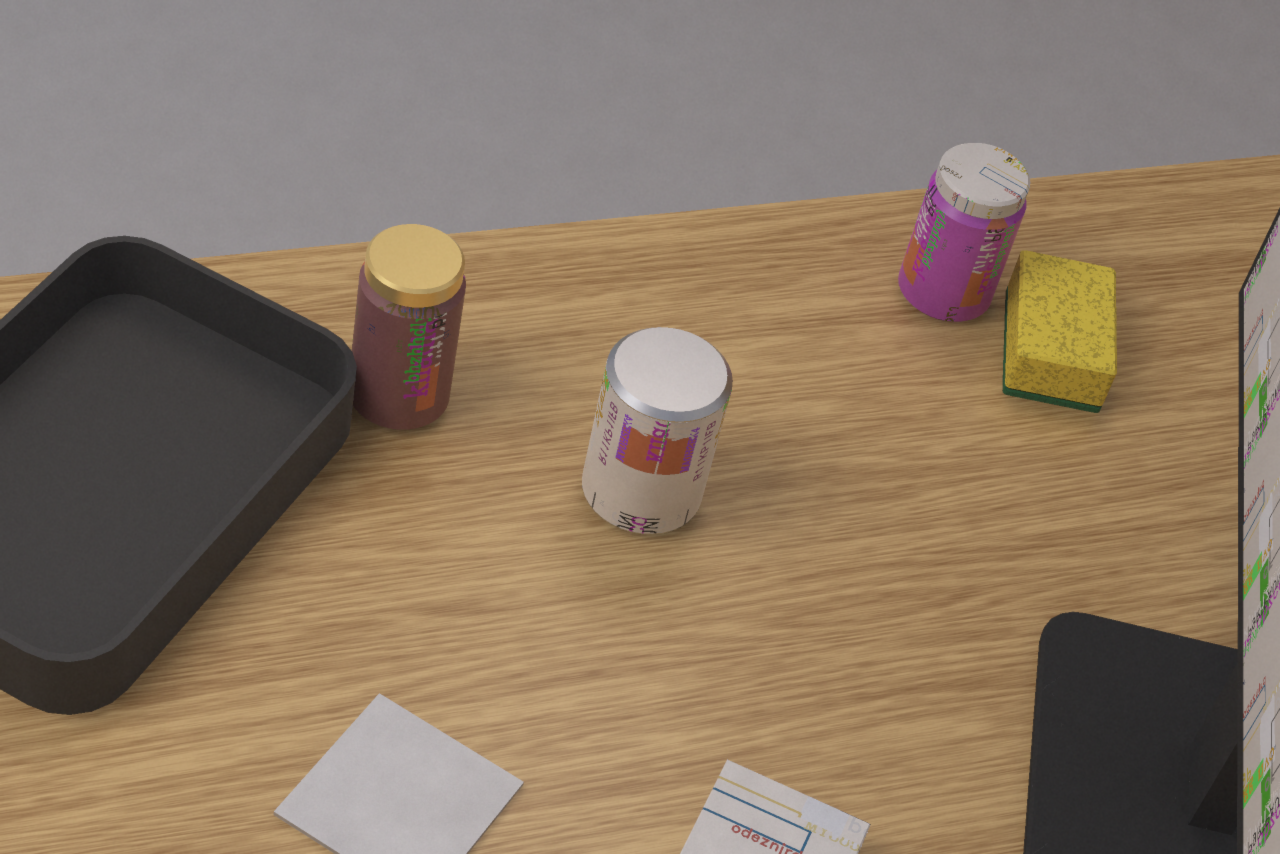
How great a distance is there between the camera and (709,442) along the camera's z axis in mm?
1408

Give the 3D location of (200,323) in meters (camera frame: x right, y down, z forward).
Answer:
(-0.273, -0.064, 1.509)

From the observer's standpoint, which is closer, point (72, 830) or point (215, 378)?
point (72, 830)

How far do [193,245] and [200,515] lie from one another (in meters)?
1.096

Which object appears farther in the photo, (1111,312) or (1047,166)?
(1047,166)

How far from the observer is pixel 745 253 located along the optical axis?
163.4cm

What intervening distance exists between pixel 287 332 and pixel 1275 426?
1.912 ft

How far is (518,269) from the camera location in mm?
1590

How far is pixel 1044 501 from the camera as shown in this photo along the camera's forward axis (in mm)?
1525

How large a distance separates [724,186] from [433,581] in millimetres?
1307

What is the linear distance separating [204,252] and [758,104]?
26.46 inches

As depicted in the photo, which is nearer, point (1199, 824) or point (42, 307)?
point (1199, 824)

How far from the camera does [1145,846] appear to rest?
4.427 feet

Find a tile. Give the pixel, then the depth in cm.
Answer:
[398,789], 130.5 cm

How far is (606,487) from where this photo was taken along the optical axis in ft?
4.706

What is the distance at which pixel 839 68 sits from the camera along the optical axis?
2.816 metres

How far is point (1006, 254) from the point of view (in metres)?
1.584

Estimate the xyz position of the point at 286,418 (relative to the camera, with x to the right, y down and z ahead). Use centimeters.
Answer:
(-21.4, -0.5, 146.8)
